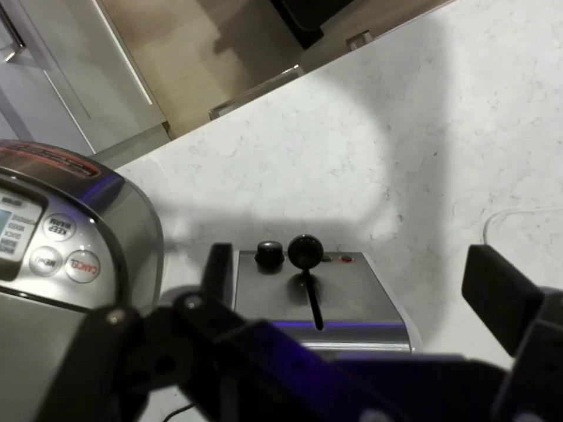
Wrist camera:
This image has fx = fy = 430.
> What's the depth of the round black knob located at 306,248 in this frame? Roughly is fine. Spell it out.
Fifteen inches.
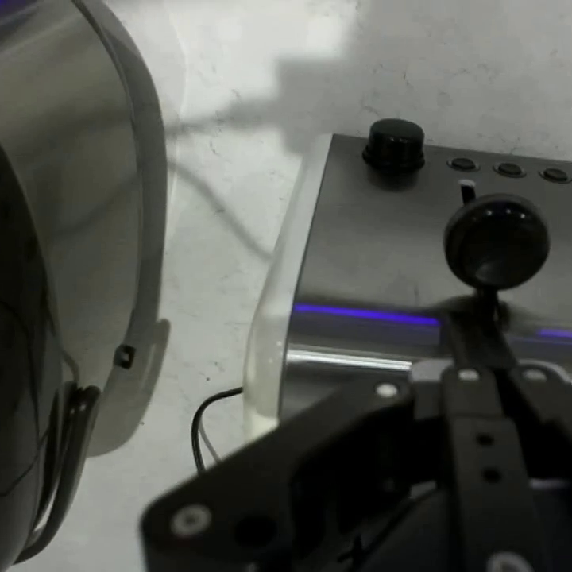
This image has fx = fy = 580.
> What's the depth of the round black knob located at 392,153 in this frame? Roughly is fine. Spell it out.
Ten inches.
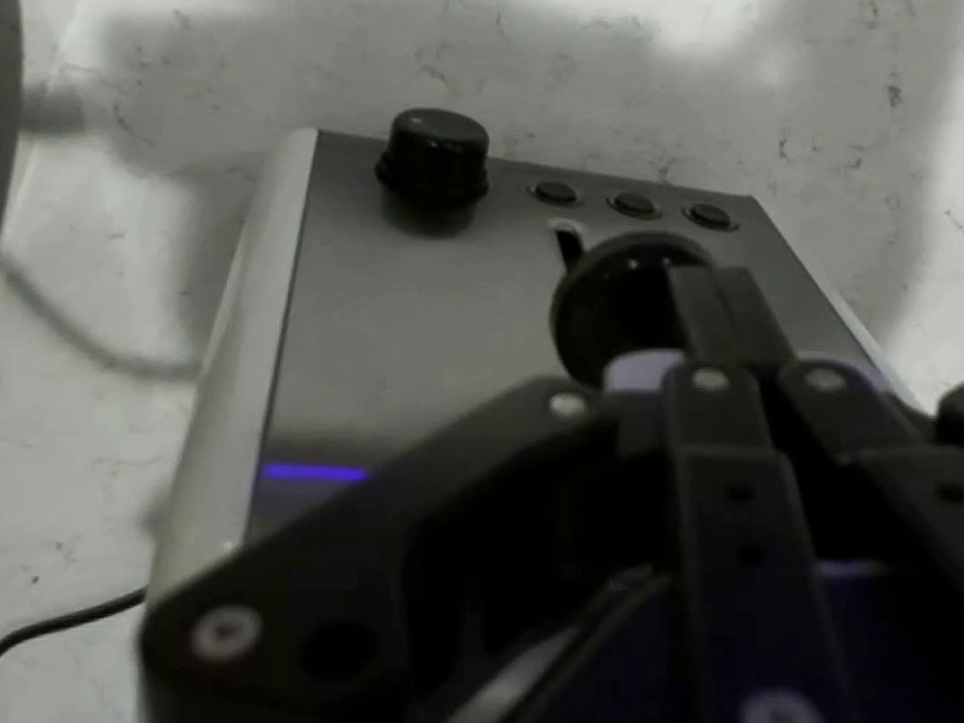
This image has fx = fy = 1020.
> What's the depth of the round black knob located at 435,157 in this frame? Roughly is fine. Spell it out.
Ten inches.
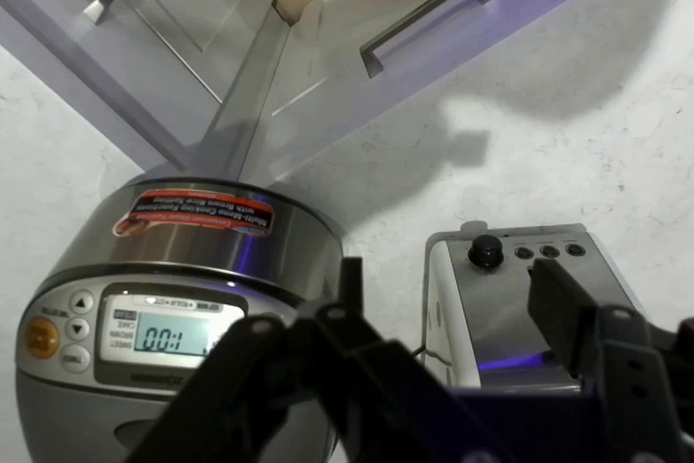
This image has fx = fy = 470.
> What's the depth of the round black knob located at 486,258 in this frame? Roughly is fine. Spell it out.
Sixteen inches.
